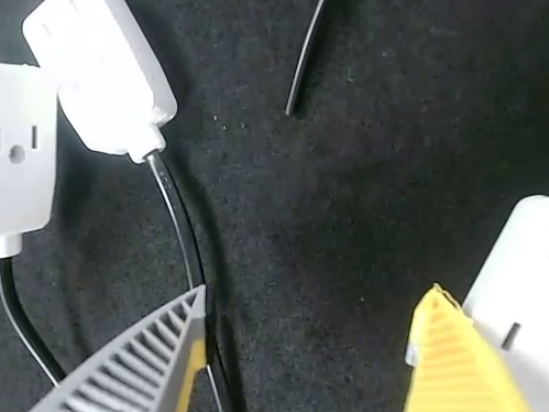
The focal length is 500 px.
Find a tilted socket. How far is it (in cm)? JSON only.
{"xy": [99, 58], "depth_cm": 14.7}
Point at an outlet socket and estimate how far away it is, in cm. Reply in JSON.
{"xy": [545, 297], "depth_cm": 10.5}
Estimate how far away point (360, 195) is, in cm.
14.0
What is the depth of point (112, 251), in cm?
16.5
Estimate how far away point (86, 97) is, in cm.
15.0
